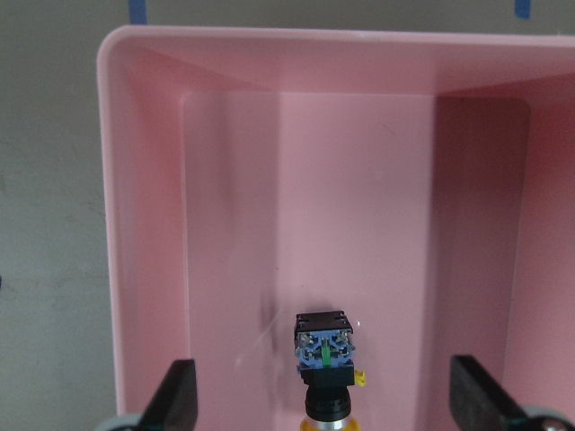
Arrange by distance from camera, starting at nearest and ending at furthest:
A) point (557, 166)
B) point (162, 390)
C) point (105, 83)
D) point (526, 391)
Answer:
point (162, 390) → point (105, 83) → point (557, 166) → point (526, 391)

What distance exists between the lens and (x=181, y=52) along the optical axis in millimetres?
176

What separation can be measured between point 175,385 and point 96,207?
170 millimetres

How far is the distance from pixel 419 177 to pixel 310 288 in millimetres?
99

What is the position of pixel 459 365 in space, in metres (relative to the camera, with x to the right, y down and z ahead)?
(0.056, 0.049, 0.137)

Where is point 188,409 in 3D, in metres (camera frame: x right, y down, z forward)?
(-0.032, 0.062, 0.134)

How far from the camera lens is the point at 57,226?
0.263 metres

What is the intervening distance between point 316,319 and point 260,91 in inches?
5.71

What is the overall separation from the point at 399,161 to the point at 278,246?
93 millimetres

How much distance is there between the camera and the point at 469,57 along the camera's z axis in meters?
0.180

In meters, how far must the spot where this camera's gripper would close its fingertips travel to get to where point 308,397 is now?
0.111

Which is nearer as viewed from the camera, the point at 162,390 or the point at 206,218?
the point at 162,390

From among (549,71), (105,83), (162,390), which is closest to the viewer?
(162,390)

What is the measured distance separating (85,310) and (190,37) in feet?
0.646

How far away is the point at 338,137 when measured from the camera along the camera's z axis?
0.844 feet

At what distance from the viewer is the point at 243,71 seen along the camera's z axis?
0.208 meters

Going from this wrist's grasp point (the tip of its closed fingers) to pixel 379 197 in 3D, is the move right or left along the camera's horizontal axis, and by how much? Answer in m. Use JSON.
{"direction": "right", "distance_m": 0.045}

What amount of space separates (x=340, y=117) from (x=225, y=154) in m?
0.074

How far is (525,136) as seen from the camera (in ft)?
0.859

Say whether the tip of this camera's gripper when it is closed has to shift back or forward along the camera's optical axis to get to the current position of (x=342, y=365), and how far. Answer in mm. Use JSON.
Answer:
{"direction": "forward", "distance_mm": 88}

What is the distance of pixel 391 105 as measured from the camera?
25.7 centimetres

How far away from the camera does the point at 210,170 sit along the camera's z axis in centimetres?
25.7

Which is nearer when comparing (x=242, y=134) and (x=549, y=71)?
(x=549, y=71)

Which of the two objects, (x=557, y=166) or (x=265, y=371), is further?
(x=265, y=371)

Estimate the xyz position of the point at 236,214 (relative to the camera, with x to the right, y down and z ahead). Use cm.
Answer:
(-3.3, -0.2, 26.2)

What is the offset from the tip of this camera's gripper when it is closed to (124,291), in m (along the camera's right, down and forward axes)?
(-0.081, -0.027, 0.014)

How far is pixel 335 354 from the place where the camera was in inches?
9.79
